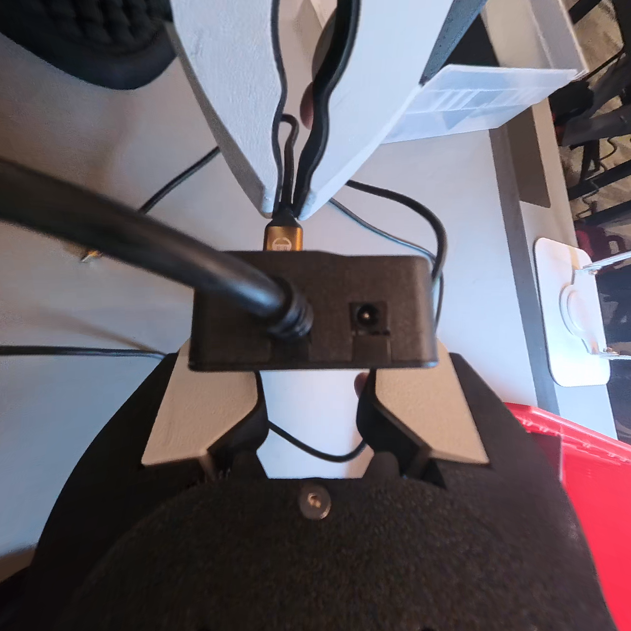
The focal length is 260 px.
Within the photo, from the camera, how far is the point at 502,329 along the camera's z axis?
0.347 meters

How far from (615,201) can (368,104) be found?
11.824ft

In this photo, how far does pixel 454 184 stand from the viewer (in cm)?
35.2

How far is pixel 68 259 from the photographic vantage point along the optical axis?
0.585 ft

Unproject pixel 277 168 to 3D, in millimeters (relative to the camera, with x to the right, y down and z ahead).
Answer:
(-12, -46, 83)

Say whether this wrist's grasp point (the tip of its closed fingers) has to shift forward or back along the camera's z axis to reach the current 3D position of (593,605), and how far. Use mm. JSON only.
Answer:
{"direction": "back", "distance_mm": 103}

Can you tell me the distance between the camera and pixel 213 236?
0.218m

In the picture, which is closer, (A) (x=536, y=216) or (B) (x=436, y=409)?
(B) (x=436, y=409)

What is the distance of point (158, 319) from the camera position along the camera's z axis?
0.194 m

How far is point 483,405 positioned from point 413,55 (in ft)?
0.305

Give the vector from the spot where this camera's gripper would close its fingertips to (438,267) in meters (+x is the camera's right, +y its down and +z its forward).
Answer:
(0.146, -0.048, 0.168)

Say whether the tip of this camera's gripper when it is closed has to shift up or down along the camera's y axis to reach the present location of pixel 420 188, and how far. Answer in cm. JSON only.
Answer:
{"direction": "up", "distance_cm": 14.8}

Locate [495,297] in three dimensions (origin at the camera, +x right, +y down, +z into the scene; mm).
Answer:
(239, -23, 352)

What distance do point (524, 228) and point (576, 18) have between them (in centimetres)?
231.8

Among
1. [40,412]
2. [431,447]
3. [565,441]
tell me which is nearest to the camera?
[431,447]

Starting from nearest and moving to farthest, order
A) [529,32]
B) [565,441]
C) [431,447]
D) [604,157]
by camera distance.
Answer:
[431,447], [565,441], [529,32], [604,157]

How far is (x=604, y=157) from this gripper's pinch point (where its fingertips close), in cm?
362.3

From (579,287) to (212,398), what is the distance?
1.912 ft

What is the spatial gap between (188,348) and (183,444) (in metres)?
0.038

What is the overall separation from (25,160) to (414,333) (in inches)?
10.59

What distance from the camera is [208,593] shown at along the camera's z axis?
0.039 m

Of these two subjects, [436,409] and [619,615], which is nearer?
[436,409]

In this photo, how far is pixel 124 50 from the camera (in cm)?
19.3

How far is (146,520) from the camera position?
1.85 inches

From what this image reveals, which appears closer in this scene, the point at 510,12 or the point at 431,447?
the point at 431,447

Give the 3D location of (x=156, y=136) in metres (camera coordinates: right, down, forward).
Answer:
(-0.127, -0.144, 0.212)

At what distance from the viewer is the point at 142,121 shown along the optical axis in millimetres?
209
